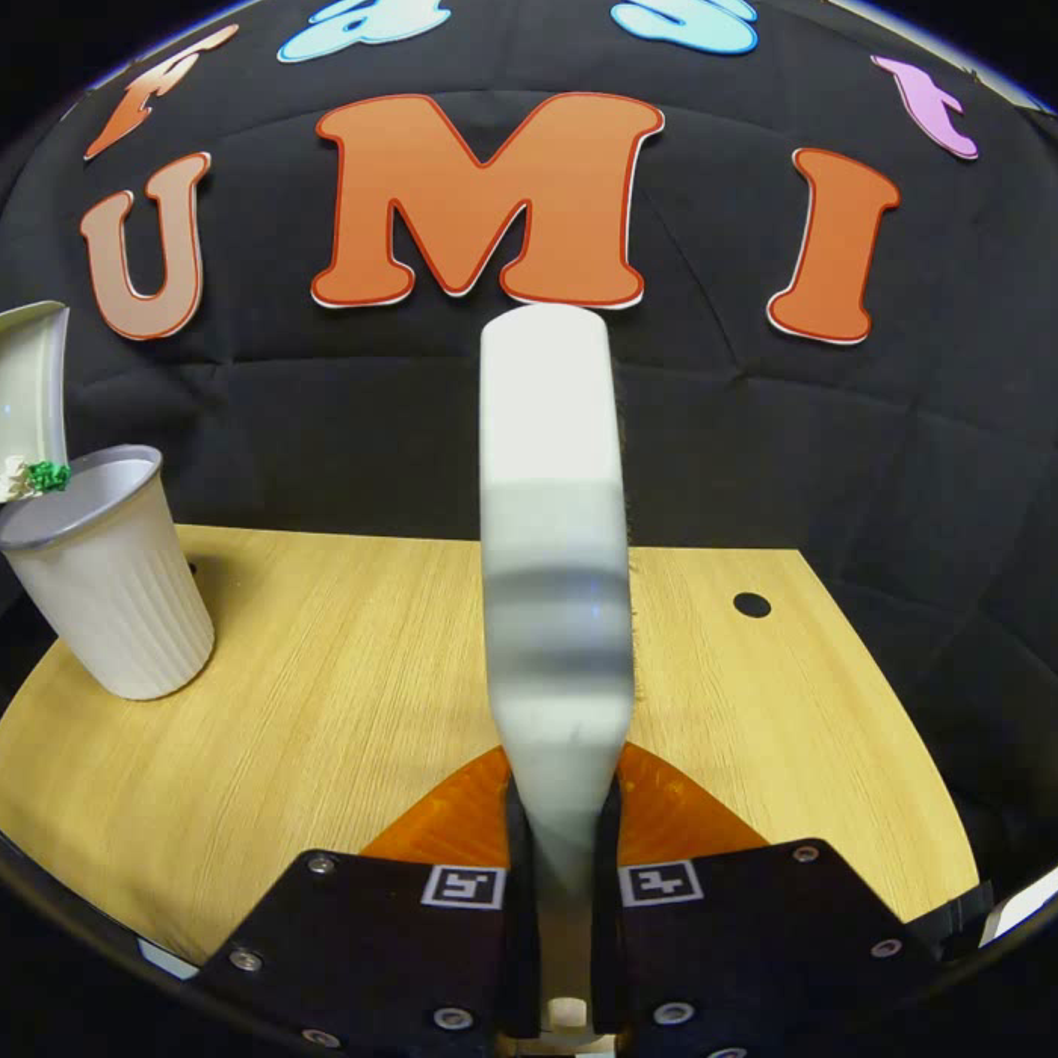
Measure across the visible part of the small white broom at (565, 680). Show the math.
Actual size ≈ 3.3 cm
Opposite edges: (489, 685), (634, 677)
Size in the image = √((634 − 489)² + (685 − 677)²) = 145 px
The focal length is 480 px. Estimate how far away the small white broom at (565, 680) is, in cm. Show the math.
Distance = focal length × actual size / size in the image = 480 × 3.3 / 145 = 10.9 cm
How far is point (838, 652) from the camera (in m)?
0.43
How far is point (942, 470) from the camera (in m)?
0.49
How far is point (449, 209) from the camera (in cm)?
39.5
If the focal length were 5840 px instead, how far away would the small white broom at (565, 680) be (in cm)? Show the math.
Distance = focal length × actual size / size in the image = 5840 × 3.3 / 145 = 132.9 cm
